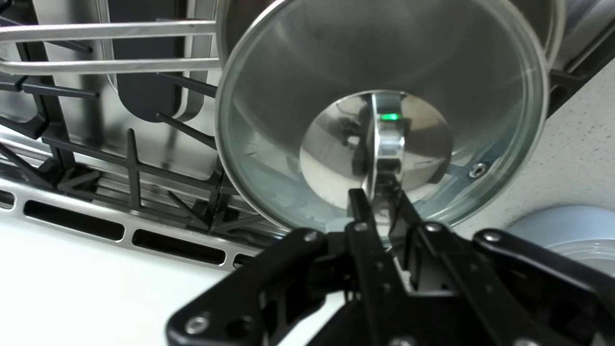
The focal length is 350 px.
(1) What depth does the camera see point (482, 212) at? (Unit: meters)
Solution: Around 0.492 meters.
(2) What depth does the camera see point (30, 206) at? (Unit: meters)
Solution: Around 0.483 meters.
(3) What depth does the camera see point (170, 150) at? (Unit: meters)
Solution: Around 0.461 meters.
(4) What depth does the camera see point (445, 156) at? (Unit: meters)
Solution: Around 0.176 meters.
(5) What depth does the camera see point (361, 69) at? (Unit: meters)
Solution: Around 0.172 meters.
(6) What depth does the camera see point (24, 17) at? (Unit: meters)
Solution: Around 0.312 meters.
